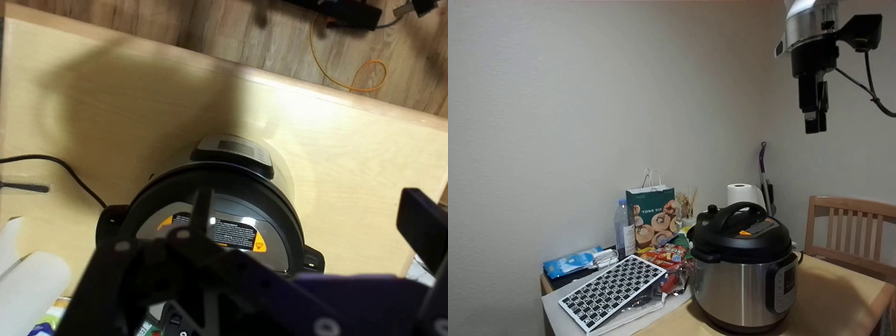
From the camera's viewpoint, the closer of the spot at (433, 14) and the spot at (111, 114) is the spot at (111, 114).
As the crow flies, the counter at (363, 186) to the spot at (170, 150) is 398 millimeters.
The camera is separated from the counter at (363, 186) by 684 millimeters.
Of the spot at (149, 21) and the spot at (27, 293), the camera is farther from the spot at (149, 21).
